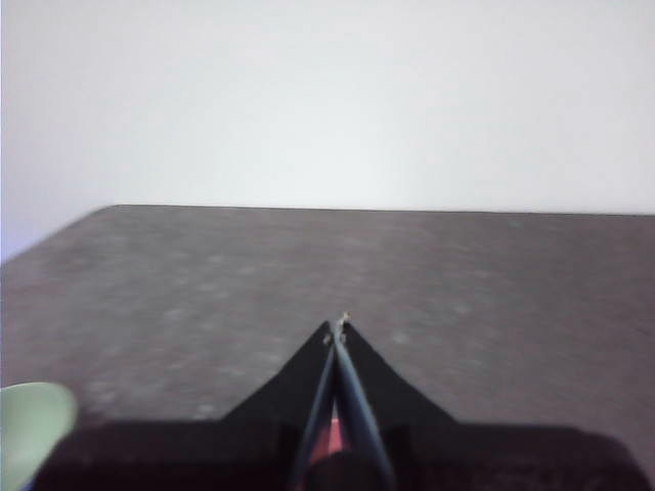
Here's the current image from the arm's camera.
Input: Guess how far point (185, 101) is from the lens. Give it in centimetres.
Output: 85.6 cm
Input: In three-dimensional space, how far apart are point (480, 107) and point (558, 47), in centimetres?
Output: 12.6 cm
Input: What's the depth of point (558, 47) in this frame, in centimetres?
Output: 63.7 cm
